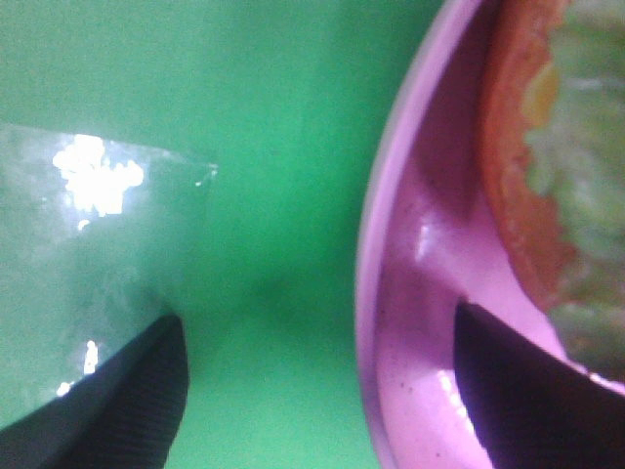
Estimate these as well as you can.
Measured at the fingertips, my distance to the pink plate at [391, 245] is 0.03 m.
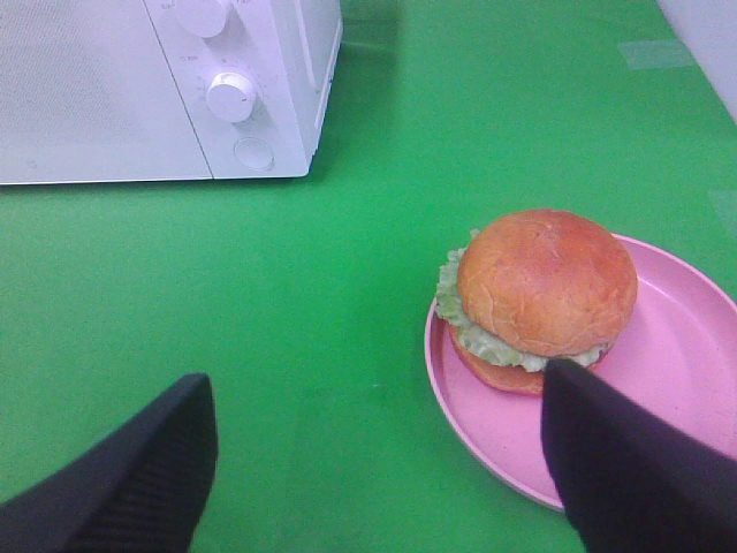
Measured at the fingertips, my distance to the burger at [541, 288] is 0.22 m.
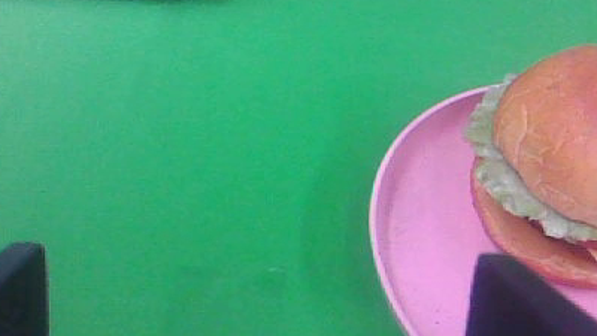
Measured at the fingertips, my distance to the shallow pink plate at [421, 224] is 0.27 m.
